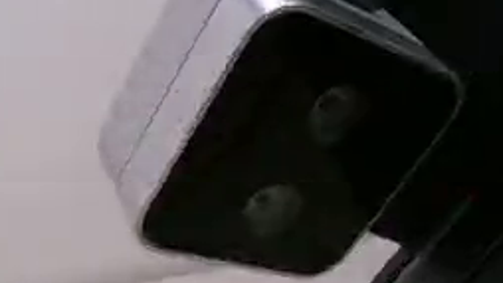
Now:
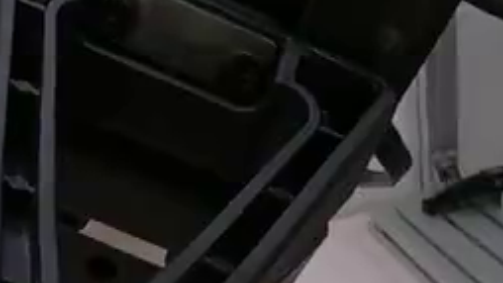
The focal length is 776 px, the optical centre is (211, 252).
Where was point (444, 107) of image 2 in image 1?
out of view
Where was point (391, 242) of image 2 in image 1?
out of view
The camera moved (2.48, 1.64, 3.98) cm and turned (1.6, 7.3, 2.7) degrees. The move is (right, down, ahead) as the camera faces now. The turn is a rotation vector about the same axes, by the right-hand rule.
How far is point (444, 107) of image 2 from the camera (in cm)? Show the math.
In image 1: out of view, so can't triangulate
Depth by eye ≈ 90.8 cm
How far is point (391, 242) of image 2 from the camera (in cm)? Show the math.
In image 1: out of view, so can't triangulate
Depth by eye ≈ 89.1 cm
